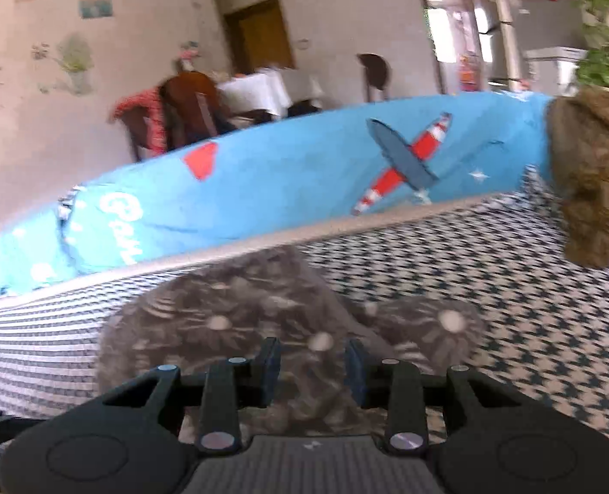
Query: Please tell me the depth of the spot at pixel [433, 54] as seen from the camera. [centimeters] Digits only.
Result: 307.2
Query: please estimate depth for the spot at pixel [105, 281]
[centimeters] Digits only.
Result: 48.8
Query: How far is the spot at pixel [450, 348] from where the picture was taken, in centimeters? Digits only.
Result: 18.5
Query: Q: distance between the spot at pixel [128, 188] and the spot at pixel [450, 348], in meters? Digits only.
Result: 0.524
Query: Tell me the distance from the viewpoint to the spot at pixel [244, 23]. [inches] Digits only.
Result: 137.3
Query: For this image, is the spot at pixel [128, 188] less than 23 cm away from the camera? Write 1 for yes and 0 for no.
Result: 0
